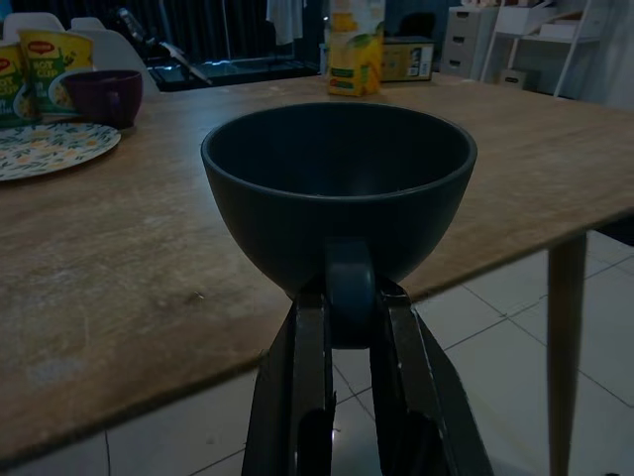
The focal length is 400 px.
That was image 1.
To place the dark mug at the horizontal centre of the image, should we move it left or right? Right
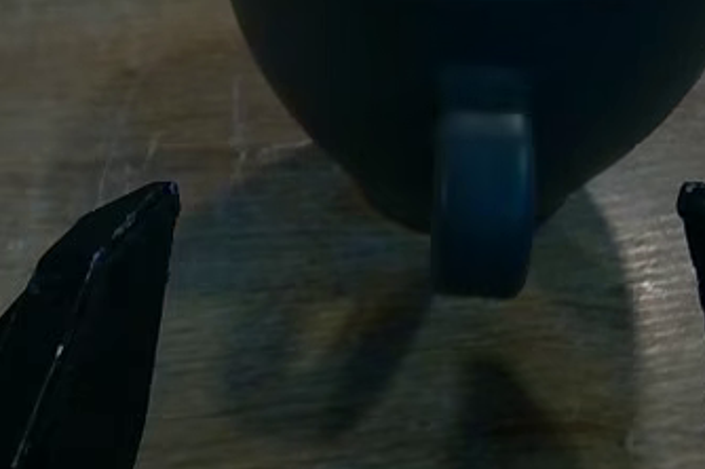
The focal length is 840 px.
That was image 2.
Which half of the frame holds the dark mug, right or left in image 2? Right
